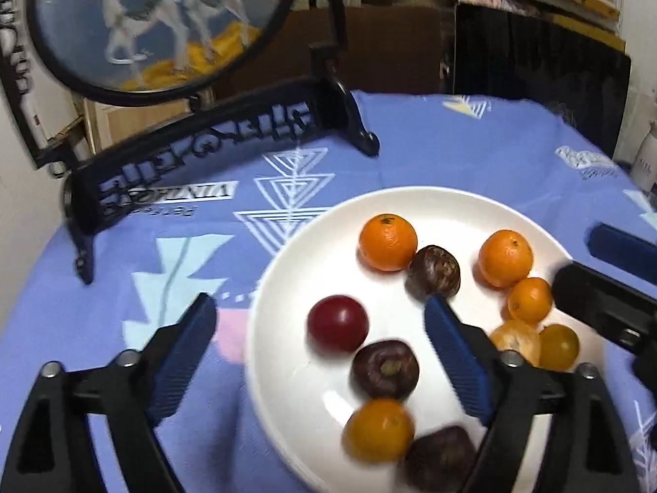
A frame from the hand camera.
Q1. Give me the direct distance from the dark wrinkled fruit near (435, 271) to the black carved stand near (207, 131).
A1. 279 millimeters

Q2. Give me the direct distance from the white plate near (450, 209) to the red fruit near (338, 322).
A2. 151 millimeters

Q3. Hey, how wide's the red fruit near (338, 322)?
A3. 37 millimeters

Q4. The dark wrinkled fruit near (435, 271) or the black carved stand, which one's closer?
A4. the dark wrinkled fruit

